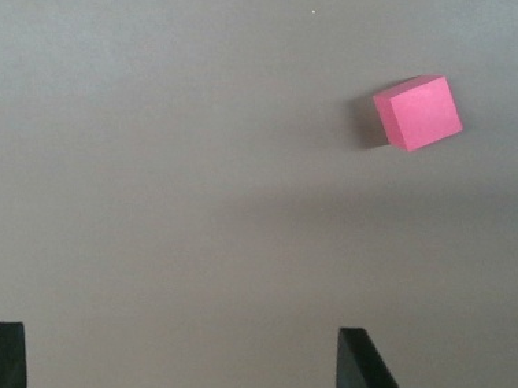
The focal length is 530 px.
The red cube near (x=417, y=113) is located 44 cm from the end effector's fingertips.
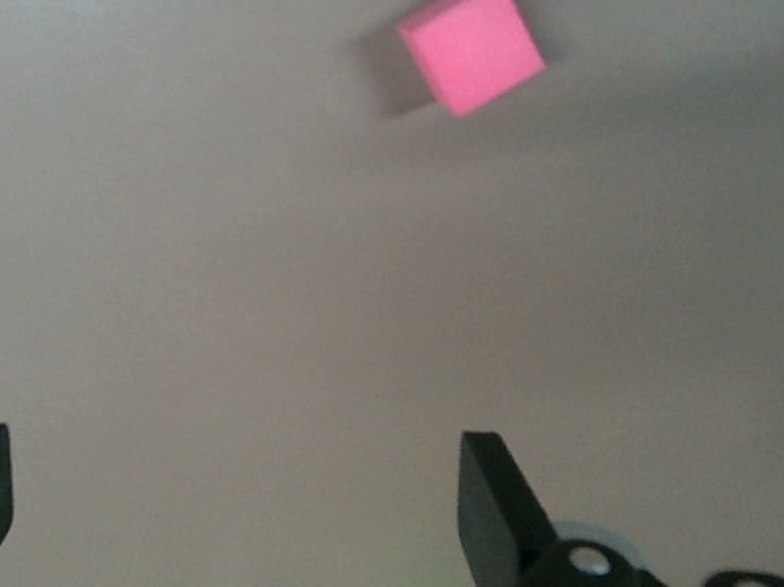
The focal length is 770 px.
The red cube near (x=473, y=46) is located 34 cm from the end effector's fingertips.
